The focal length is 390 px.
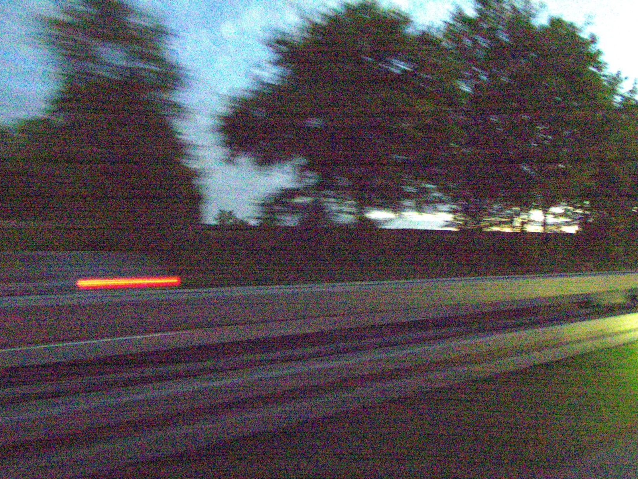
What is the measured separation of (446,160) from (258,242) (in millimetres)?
11385

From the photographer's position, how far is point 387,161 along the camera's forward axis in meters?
18.2

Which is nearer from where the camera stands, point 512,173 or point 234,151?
point 234,151

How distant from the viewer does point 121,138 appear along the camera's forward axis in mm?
13976

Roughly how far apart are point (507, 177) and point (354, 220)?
10.6 meters

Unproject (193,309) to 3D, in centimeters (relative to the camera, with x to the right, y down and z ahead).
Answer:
(-250, 133, 775)

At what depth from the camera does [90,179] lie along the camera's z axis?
14252 millimetres

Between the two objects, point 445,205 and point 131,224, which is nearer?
point 131,224

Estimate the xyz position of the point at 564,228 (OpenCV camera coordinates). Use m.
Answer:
(19.85, -0.82, 32.30)

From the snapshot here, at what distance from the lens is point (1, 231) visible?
14299 millimetres

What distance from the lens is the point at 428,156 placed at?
20463 millimetres

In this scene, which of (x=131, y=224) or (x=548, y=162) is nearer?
(x=131, y=224)

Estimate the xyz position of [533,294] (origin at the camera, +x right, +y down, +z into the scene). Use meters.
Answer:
(2.11, 0.52, 3.91)

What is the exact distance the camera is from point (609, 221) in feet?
114

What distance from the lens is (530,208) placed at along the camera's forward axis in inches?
1078

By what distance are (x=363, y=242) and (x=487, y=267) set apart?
9.90m

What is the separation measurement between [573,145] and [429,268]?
13.0m

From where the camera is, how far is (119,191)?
45.1 feet

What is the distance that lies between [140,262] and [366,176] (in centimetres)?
1258

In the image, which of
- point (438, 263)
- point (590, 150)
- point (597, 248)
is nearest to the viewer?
point (438, 263)

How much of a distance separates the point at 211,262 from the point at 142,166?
462cm

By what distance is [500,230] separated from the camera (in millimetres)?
26638

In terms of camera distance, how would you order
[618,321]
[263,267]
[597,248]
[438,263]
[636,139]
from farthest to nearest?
[597,248], [636,139], [438,263], [263,267], [618,321]
